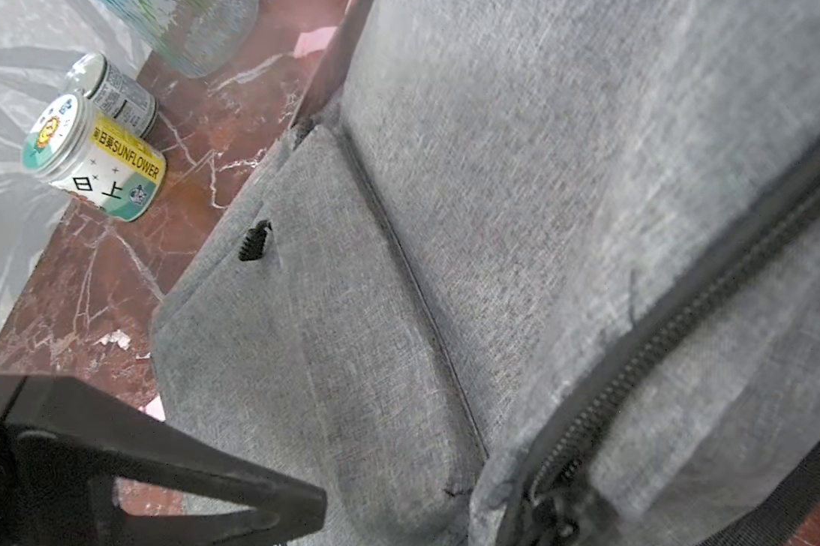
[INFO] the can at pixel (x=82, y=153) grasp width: 2.9in.
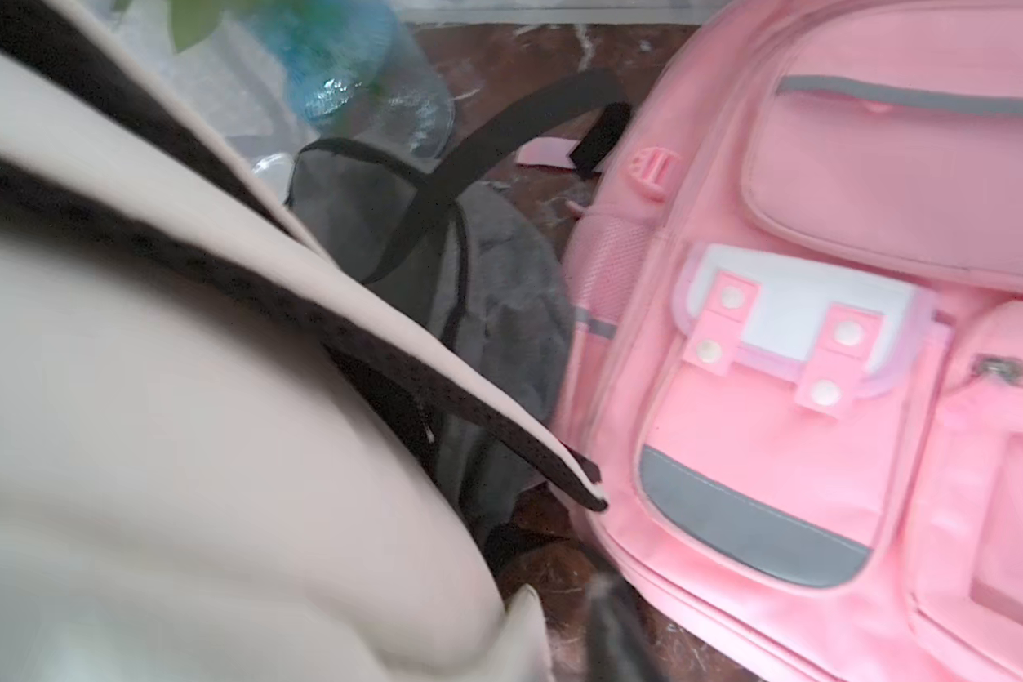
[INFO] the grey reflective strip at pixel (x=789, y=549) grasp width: 1.2in.
